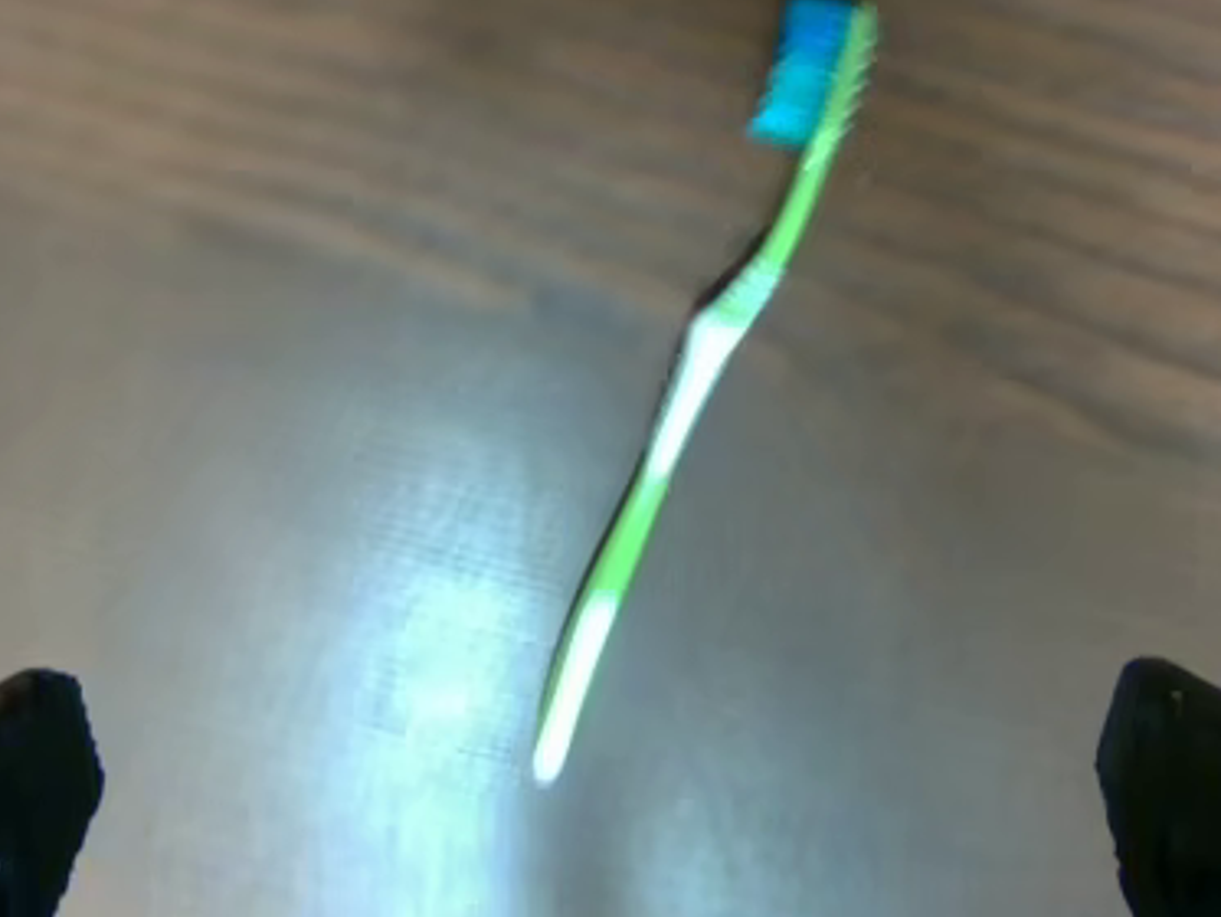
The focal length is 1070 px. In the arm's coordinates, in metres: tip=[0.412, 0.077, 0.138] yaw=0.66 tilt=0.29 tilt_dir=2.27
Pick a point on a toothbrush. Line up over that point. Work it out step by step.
Toothbrush: at (829, 24)
Going straight down, the gripper lands at: (576, 385)
Error right in the image ≈ 0.052 m
Error up in the image ≈ 0.079 m
Image right, in the arm's axes = (cos(yaw), sin(yaw)) = (cos(0.66), sin(0.66)) = (0.790, 0.613)
Image up, in the arm's axes = (-sin(yaw), cos(yaw)) = (-0.613, 0.790)
Move = error right · image right + error up · image up = 0.052 · (0.790, 0.613) + 0.079 · (-0.613, 0.790) = (-0.007, 0.094) m
Goal = tip + move = (0.412, 0.077) + (-0.007, 0.094) = (0.405, 0.171) m
Distance to move = √((-0.007)² + 0.094²) = 0.094 m
Lined up already (within 0.02 m)? 0.094 ≥ 0.02, so no
